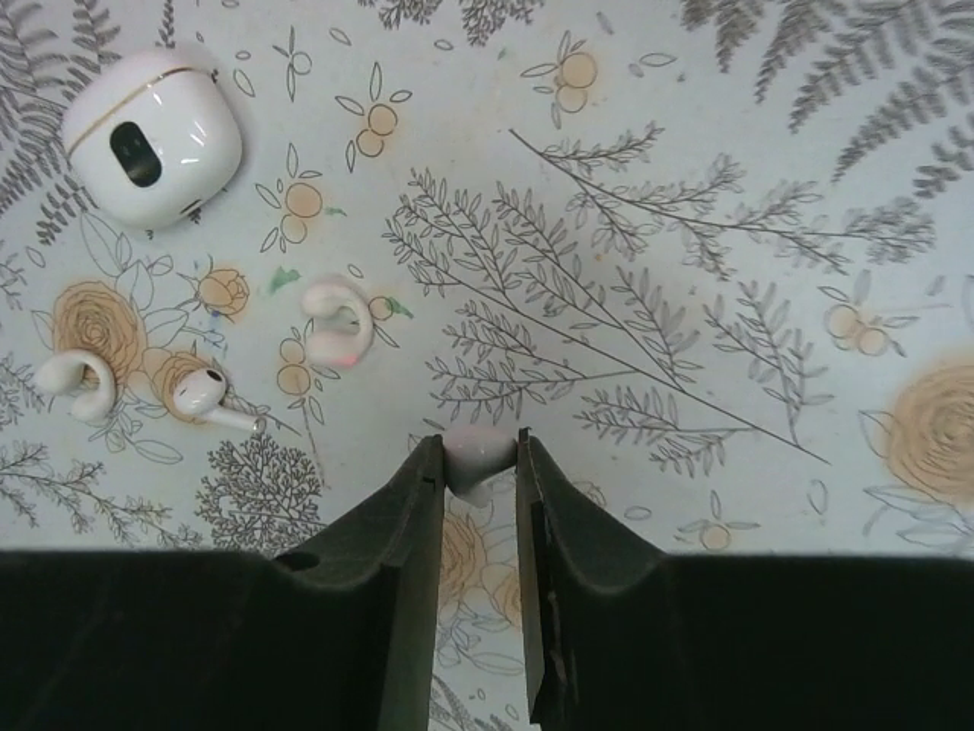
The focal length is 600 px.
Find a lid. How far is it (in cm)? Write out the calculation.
Position in the image: (137, 72)
Opposite edges: (61, 130), (176, 52)
Apparent span = √((176 − 61)² + (130 − 52)²) = 139 px
True span ≈ 4.4 cm
Distance = focal length × true span ÷ apparent span = 600 × 4.4 ÷ 139 = 19.0 cm
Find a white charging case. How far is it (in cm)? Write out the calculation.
Position in the image: (149, 136)
Opposite edges: (84, 183), (218, 93)
Apparent span = √((218 − 84)² + (183 − 93)²) = 161 px
True span ≈ 5.1 cm
Distance = focal length × true span ÷ apparent span = 600 × 5.1 ÷ 161 = 19.0 cm
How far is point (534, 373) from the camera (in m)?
0.193
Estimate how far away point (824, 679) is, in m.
0.029
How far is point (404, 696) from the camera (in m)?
0.066
